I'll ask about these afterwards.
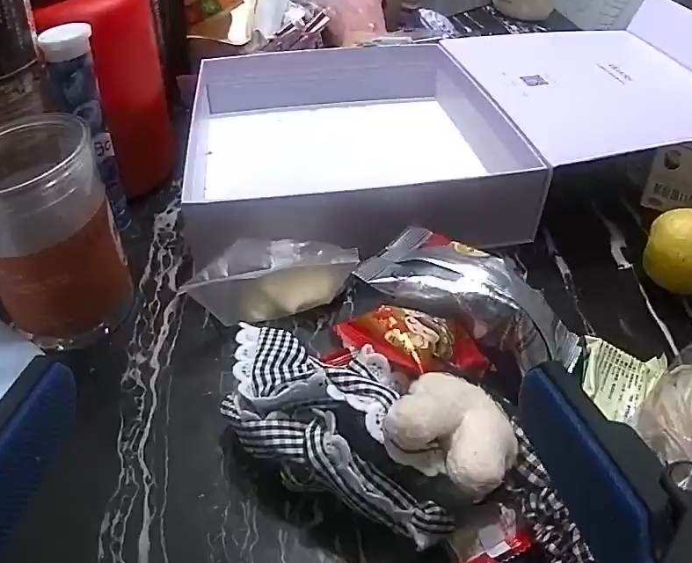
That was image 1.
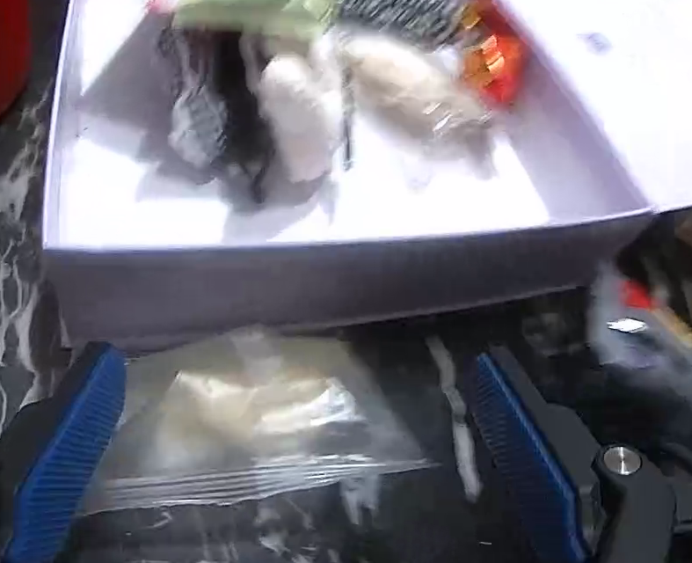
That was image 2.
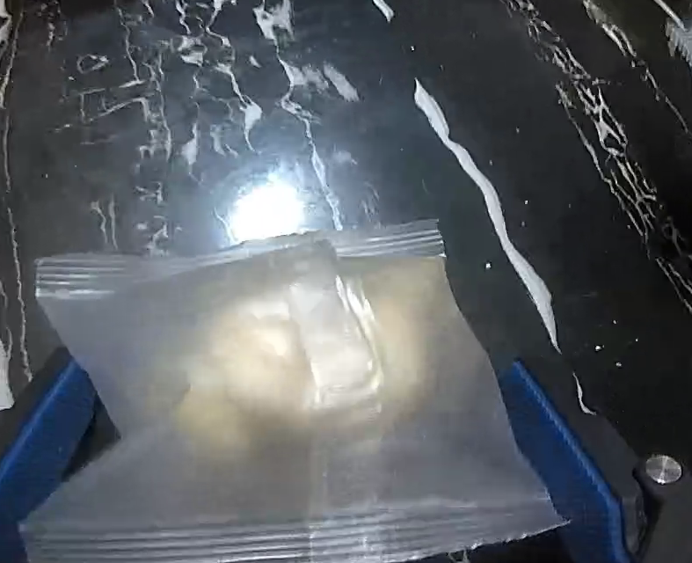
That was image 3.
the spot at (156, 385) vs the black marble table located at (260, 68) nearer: spot at (156, 385)
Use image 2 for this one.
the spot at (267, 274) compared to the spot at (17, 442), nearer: spot at (17, 442)
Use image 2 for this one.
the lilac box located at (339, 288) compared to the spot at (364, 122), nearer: lilac box located at (339, 288)
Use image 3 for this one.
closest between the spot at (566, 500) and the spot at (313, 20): spot at (566, 500)
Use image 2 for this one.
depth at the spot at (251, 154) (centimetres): 19.9
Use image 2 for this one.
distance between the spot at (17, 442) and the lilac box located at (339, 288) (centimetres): 10.9
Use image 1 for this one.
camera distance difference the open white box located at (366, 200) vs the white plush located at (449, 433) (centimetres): 11.9
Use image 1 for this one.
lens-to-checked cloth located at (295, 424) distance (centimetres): 20.3
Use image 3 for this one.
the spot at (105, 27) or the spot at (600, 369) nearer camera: spot at (600, 369)
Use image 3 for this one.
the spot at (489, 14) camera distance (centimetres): 18.5
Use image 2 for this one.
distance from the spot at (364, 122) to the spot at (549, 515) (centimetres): 20.8
